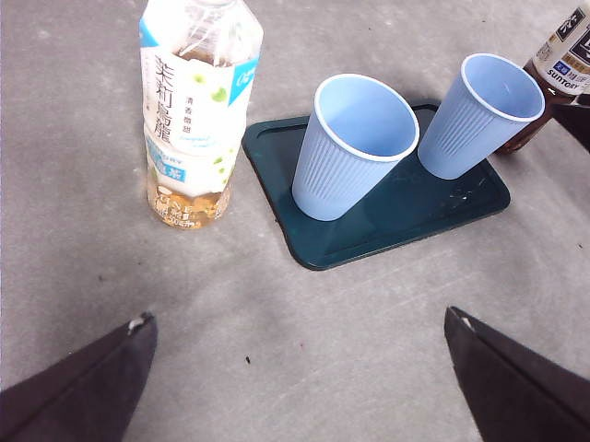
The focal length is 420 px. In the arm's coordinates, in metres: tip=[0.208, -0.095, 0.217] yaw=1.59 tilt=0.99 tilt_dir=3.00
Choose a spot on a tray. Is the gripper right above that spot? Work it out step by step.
Tray: pixel (406, 222)
Where the gripper would land: (235, 432)
Gap right in the picture ≈ 0.149 m
Gap up in the picture ≈ 0.189 m
Picture right, in the arm's axes = (cos(yaw), sin(yaw)) = (cos(1.59), sin(1.59)) = (-0.019, 1.000)
Picture up, in the arm's axes = (-sin(yaw), cos(yaw)) = (-1.000, -0.019)
Move = gap right × picture right + gap up × picture up = 0.149 × (-0.019, 1.000) + 0.189 × (-1.000, -0.019) = (-0.192, 0.145) m
Target = tip + move = (0.208, -0.095) + (-0.192, 0.145) = (0.016, 0.050) m
Distance to move = √((-0.192)² + 0.145²) = 0.241 m
Lined up (within 0.02 m)? 0.241 ≥ 0.02, so no
